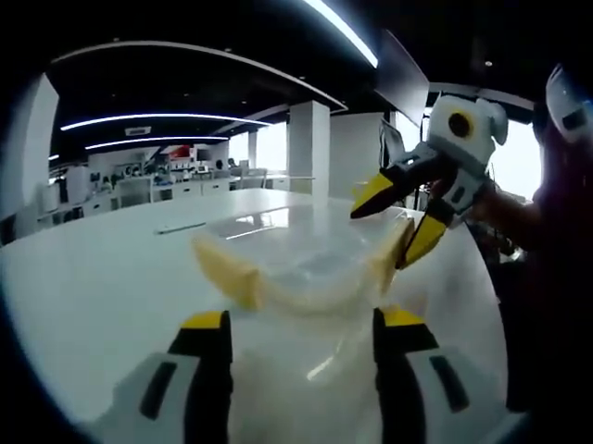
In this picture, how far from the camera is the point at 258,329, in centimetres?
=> 14.6 centimetres
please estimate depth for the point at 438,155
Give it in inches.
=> 6.2 inches
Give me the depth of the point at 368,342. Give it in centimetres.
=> 13.0 centimetres
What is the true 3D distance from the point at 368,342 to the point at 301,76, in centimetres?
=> 422.6 centimetres
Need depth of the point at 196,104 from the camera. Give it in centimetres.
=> 377.9 centimetres
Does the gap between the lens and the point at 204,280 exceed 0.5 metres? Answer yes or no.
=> no
